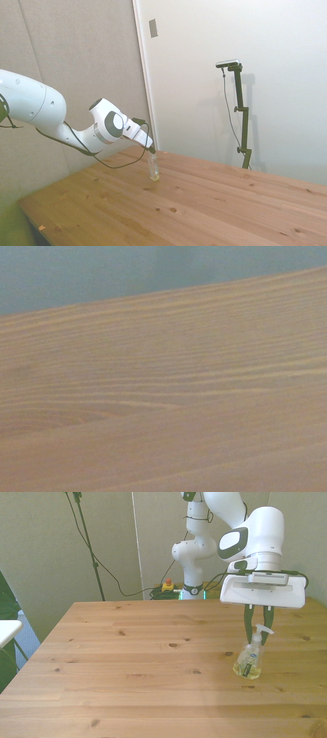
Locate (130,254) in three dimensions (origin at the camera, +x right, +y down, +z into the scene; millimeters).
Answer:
(-37, -128, 760)

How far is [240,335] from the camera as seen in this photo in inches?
15.26

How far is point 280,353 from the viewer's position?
379mm

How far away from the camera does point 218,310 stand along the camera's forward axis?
0.401 m

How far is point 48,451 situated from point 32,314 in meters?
0.096

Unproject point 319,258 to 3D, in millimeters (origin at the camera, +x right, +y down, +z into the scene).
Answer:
(188, -134, 825)

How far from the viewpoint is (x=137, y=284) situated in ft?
2.586

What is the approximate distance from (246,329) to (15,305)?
1.437ft

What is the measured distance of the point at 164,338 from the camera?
0.386 metres

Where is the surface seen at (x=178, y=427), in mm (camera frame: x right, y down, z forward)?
(7, 30, 347)

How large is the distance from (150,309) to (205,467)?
0.366 ft

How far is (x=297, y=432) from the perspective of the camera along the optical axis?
34.6 centimetres

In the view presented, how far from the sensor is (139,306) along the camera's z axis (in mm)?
402

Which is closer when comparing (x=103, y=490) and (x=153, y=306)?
(x=103, y=490)

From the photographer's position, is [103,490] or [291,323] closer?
[103,490]

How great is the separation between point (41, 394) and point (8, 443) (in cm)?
3.4

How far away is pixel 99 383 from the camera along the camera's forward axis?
1.197ft

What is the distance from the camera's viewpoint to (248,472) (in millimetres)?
330

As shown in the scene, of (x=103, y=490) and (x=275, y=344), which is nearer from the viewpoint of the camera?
(x=103, y=490)

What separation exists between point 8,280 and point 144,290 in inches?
6.10

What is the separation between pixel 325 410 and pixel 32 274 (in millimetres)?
471
